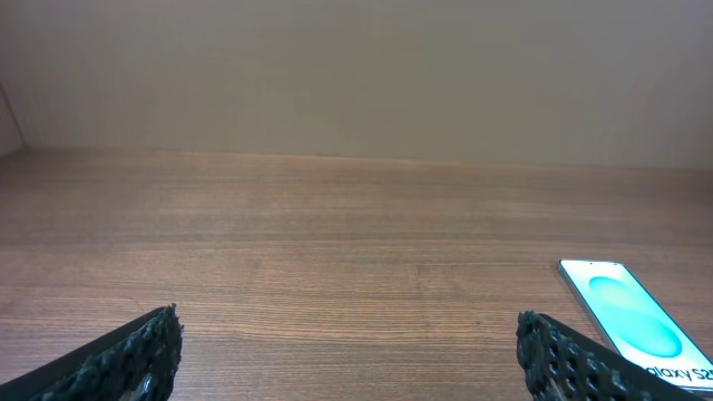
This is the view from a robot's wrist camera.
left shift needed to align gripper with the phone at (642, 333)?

No.

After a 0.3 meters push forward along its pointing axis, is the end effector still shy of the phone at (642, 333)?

No.

